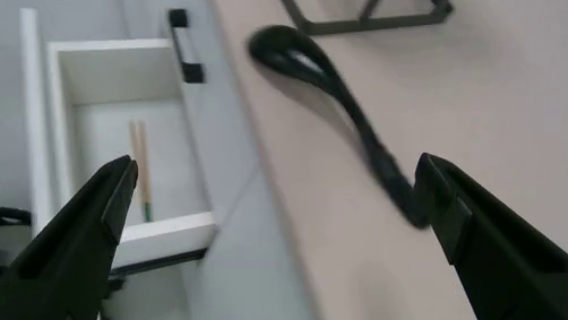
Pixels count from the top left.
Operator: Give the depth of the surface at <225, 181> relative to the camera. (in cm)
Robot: ~40 cm
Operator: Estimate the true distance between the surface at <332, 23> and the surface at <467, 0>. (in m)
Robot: ~0.14 m
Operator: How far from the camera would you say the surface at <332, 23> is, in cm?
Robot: ~26 cm
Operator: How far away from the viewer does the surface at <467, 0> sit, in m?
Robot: ~0.33 m
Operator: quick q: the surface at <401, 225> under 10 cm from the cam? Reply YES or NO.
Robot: NO
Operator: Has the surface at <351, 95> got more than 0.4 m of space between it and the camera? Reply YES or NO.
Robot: NO
